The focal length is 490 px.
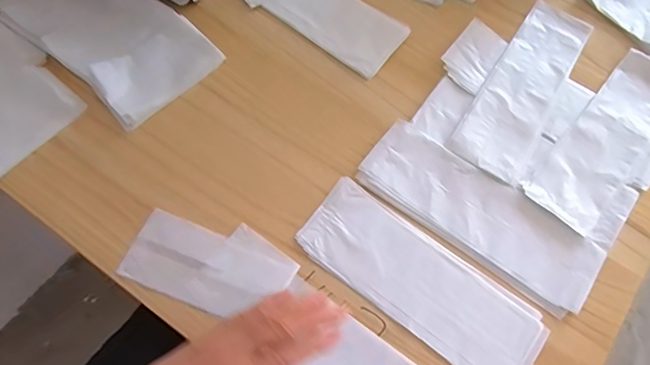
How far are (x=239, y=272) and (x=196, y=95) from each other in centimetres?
20.7

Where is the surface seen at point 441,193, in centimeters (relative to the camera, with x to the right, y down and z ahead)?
(12.6, 1.2, 51.8)

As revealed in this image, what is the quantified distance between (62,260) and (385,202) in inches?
27.44

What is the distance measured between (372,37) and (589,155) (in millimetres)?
280

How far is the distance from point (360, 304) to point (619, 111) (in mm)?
367

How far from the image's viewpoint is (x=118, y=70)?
559mm

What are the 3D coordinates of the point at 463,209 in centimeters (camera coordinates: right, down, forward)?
(14.8, 2.9, 51.3)

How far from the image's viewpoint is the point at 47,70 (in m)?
0.57

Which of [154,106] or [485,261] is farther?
[154,106]

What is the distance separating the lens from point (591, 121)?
53.1 centimetres

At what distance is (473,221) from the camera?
50.8 centimetres

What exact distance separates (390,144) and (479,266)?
0.521ft

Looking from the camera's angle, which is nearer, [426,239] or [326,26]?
[426,239]

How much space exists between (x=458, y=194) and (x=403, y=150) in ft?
0.25

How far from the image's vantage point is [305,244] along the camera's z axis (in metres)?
0.51

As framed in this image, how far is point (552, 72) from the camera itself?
1.820ft

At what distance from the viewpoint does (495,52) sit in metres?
0.56

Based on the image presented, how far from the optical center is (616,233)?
1.596 ft

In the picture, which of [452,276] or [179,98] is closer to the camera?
[452,276]

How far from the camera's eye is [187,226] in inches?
20.42

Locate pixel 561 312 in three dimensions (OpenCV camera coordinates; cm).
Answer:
(23.3, 12.8, 46.8)
